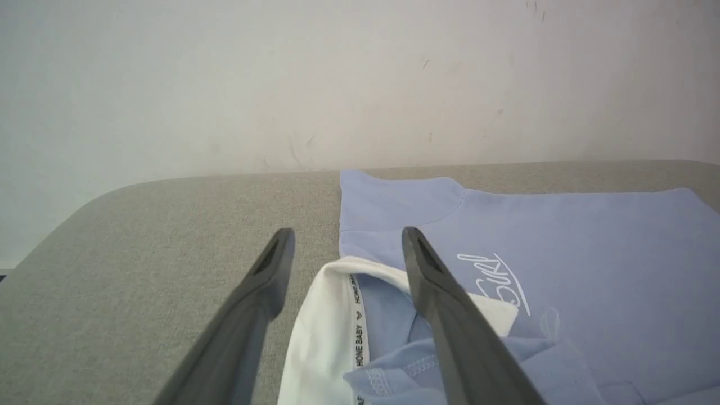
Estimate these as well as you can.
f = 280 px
Q1. Depth ordering question: the spot at pixel (570, 321) in front of the spot at pixel (247, 225) relative to the camera?
A1. yes

Q2. What margin of depth does the spot at pixel (87, 282) have over the spot at pixel (76, 355)?
A2. approx. 0.057 m

Q3. Quick one: depth of the spot at pixel (604, 332)?
A3. approx. 0.182 m

